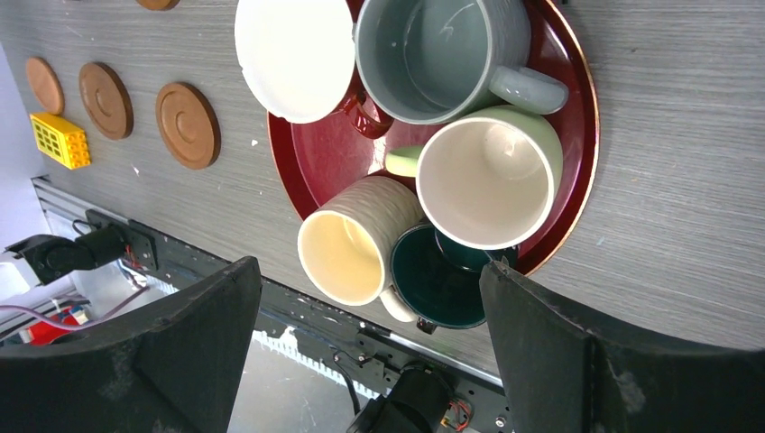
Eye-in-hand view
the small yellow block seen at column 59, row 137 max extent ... 4.2 inches
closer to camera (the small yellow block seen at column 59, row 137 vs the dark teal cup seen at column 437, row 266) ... the dark teal cup
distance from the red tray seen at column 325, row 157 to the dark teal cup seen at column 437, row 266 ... 6.4 inches
